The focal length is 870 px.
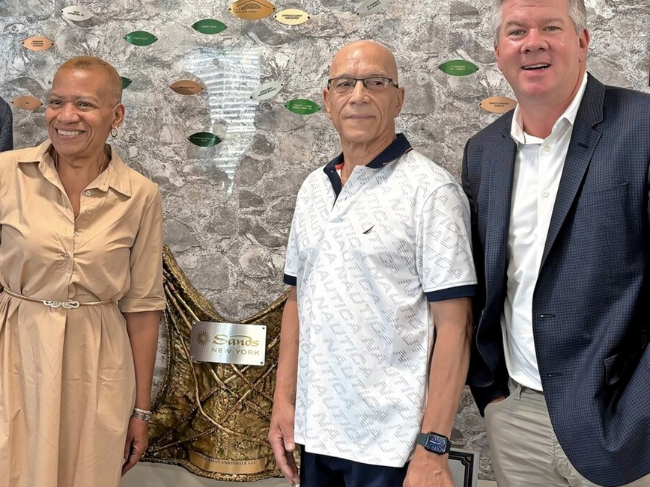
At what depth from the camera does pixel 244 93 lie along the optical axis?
2.51 m

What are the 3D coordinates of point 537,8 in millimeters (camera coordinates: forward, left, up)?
(1745, -407, 452)

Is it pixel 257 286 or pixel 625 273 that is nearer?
pixel 625 273

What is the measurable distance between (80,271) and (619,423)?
124 cm

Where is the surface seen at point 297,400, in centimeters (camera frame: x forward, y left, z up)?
(196, 6, -35)

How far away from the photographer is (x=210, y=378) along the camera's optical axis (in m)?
2.48

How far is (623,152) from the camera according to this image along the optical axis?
1.70 meters

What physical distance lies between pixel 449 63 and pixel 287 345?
89 cm

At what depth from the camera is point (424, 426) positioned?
70.9 inches

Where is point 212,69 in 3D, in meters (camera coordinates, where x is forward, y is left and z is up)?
(2.53, 0.33, 0.50)

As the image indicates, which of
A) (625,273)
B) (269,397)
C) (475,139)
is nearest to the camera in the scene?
(625,273)

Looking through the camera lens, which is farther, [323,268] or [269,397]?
[269,397]

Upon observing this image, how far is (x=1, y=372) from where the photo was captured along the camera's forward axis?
6.88ft

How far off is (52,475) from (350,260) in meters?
0.91

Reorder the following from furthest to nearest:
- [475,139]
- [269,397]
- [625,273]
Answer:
[269,397]
[475,139]
[625,273]

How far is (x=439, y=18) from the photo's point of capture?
238cm

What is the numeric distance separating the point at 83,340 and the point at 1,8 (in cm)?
118

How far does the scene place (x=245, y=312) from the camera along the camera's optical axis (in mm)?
2550

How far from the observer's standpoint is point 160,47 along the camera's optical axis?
101 inches

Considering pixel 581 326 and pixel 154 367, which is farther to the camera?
pixel 154 367

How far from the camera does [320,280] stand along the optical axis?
1894 mm

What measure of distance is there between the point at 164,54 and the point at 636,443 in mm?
1664

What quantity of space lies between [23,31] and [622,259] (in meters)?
1.88
